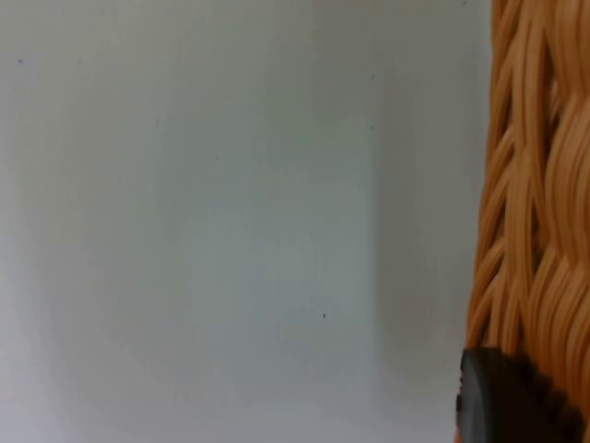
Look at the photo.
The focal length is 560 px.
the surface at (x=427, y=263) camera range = 29.4 cm
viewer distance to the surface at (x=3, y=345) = 21.1 cm
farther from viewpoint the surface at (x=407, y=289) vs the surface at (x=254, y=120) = The surface at (x=407, y=289)
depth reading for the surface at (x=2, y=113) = 19.8 cm
